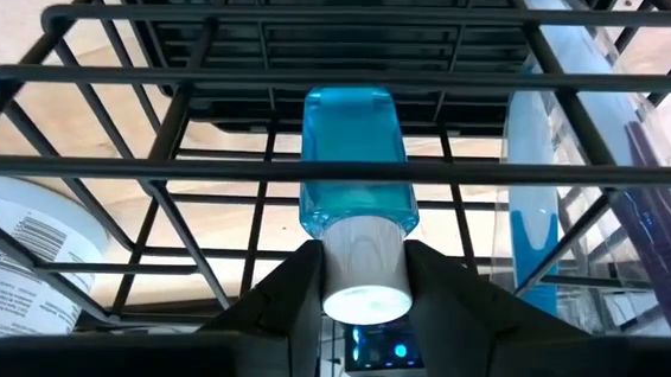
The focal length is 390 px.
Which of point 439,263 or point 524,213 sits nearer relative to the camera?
point 439,263

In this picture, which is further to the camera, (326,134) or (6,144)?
(6,144)

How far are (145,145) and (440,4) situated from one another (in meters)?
0.153

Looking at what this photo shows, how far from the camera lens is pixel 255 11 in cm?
8.6

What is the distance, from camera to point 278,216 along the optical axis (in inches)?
9.66

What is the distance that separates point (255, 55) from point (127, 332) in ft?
1.170

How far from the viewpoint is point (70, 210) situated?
23.4 centimetres

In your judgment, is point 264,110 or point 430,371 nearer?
point 430,371

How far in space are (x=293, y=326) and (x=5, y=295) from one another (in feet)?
0.698

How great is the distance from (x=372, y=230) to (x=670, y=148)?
2.74 inches

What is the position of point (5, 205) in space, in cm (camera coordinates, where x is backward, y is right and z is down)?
(-20.8, -18.5, 1.0)

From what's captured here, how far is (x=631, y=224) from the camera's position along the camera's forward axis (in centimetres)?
8.3

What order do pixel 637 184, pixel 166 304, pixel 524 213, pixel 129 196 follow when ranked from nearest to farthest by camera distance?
pixel 637 184
pixel 524 213
pixel 129 196
pixel 166 304

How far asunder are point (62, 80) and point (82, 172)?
25mm

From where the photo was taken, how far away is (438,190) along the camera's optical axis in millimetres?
221

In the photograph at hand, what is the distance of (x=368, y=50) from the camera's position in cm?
13.2

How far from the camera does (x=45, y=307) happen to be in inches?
8.22

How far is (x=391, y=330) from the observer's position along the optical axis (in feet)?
7.523

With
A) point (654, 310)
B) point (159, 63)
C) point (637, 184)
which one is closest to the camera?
point (637, 184)

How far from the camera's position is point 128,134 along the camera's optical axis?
0.188 meters

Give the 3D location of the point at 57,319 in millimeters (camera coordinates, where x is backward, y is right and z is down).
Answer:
(-215, -160, 75)

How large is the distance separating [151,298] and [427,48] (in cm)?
33.7

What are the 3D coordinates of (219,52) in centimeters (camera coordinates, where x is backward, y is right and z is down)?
(-13.3, -4.1, -4.8)
